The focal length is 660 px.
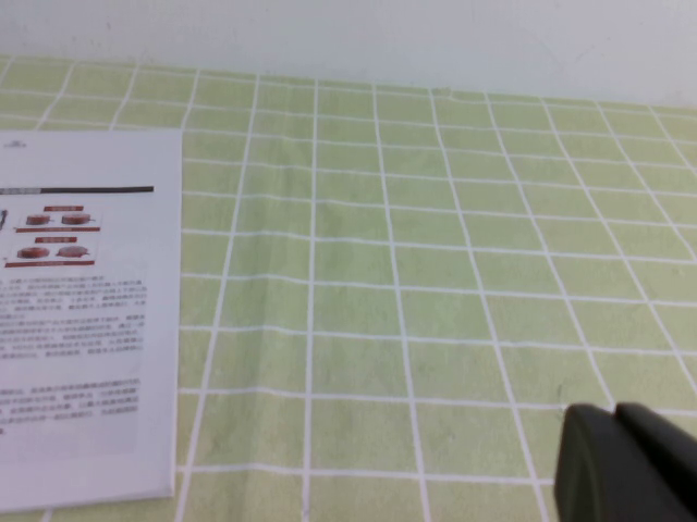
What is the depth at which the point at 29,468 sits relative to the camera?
263mm

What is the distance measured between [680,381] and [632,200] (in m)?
0.169

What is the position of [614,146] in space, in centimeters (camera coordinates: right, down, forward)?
(21.0, -10.2, 52.2)

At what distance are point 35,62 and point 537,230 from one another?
40.6 centimetres

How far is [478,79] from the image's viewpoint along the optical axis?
1.859 feet

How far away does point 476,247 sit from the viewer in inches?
15.94

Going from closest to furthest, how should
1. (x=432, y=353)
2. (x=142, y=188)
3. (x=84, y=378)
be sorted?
1. (x=84, y=378)
2. (x=432, y=353)
3. (x=142, y=188)

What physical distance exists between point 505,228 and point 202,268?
193mm

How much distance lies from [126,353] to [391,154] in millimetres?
249

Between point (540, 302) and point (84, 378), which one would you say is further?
point (540, 302)

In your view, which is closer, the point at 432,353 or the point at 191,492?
the point at 191,492

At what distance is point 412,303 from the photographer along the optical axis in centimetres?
36.0

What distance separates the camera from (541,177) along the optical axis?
47.6cm

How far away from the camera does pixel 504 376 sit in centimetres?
32.7

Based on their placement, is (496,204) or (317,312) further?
(496,204)

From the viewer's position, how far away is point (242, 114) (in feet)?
1.639

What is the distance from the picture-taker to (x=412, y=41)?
543 millimetres

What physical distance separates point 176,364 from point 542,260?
225mm

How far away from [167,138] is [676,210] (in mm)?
357

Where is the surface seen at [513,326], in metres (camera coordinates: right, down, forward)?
(0.089, 0.028, 0.354)

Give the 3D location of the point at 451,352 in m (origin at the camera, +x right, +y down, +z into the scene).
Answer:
(0.053, 0.039, 0.335)

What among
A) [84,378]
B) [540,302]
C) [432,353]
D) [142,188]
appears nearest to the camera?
[84,378]

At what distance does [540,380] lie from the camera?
0.327m
